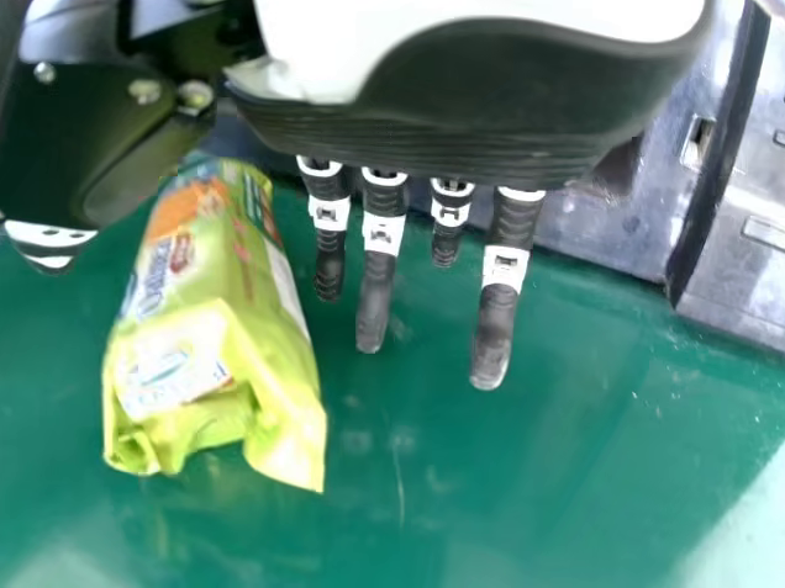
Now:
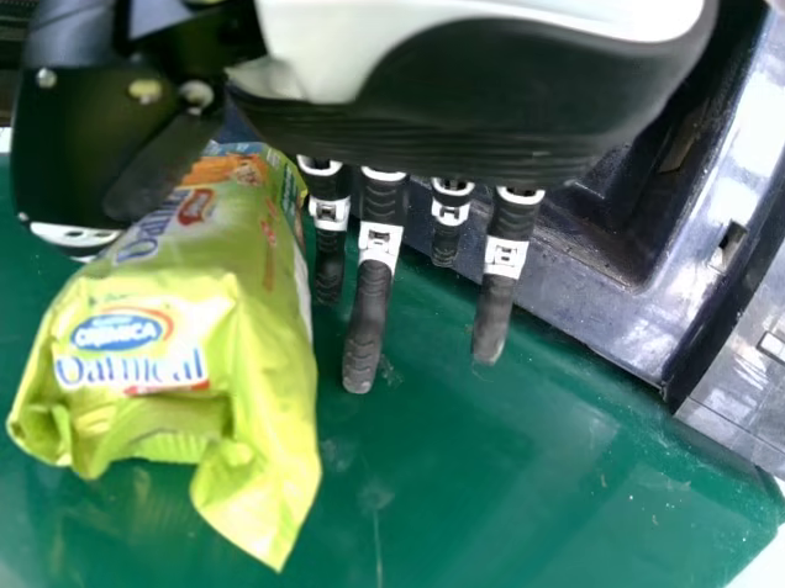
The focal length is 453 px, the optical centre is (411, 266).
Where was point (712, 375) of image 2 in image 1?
[704, 267]
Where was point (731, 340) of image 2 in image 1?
[715, 231]
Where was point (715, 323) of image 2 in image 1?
[700, 217]
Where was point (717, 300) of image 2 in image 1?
[698, 194]
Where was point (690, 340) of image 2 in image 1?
[681, 237]
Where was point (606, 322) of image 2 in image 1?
[600, 235]
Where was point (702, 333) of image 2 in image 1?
[691, 228]
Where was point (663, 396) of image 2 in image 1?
[666, 292]
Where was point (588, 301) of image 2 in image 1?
[578, 220]
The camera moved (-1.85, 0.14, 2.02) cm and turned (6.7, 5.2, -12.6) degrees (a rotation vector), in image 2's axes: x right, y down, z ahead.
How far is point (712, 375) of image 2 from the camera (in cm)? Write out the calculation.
Same point in image 1: (704, 267)
Lens distortion: too large to triangulate
Depth by eye: about 15.3 cm
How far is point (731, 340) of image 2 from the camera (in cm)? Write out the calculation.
Same point in image 1: (715, 231)
Lens distortion: too large to triangulate
Depth by eye: about 14.9 cm
